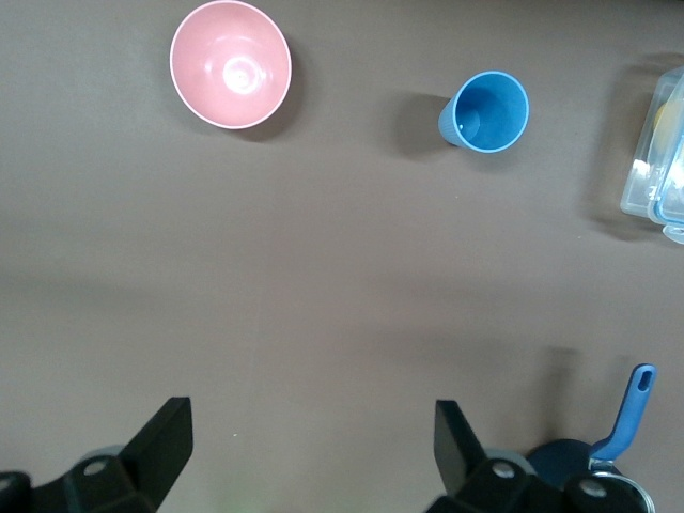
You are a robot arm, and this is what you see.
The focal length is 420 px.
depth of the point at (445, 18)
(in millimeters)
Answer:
516 millimeters
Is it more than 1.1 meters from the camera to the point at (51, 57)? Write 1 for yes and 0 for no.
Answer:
0
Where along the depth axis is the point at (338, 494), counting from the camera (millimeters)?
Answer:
654 millimeters
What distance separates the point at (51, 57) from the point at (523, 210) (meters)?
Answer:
0.635 meters
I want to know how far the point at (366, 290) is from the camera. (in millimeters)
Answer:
584 millimeters
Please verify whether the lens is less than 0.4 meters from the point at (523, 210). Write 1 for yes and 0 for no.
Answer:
0
